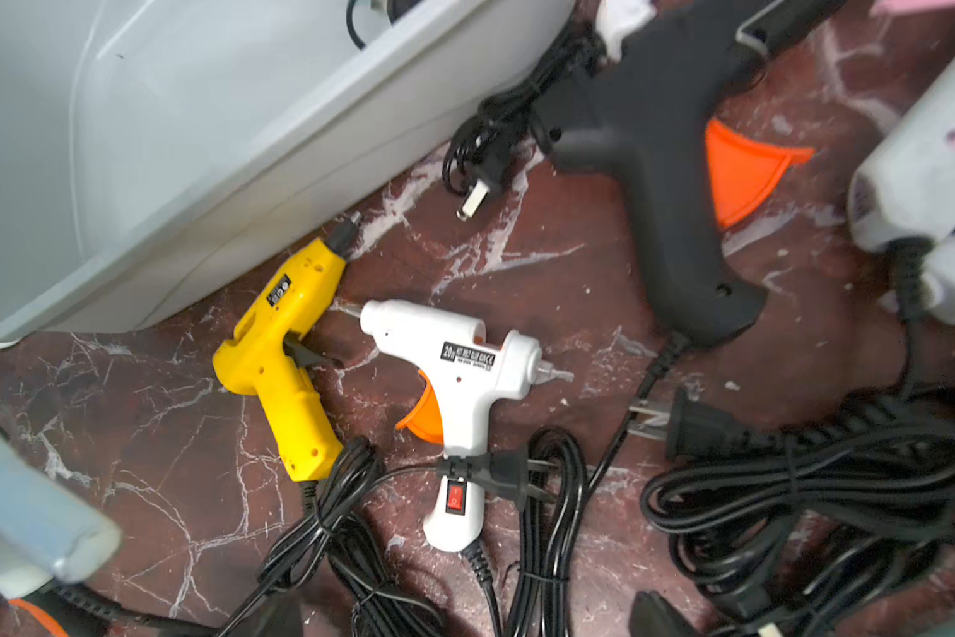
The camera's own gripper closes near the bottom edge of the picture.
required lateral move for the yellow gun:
Left
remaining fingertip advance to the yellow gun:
176 mm
